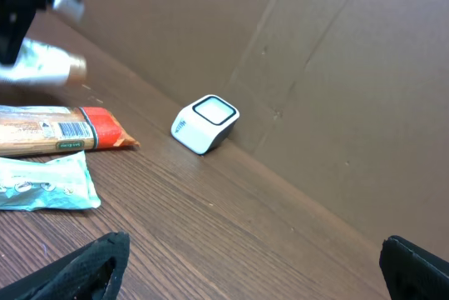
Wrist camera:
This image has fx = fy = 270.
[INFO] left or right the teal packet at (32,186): left
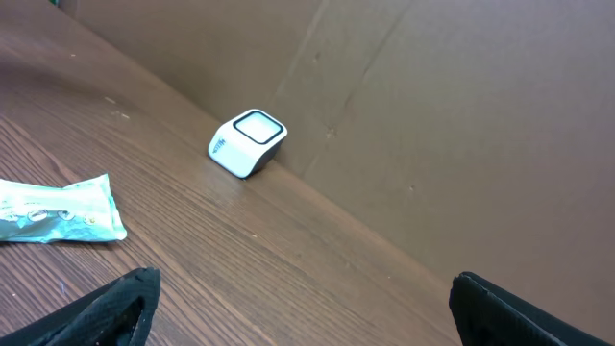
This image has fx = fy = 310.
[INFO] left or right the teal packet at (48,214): left
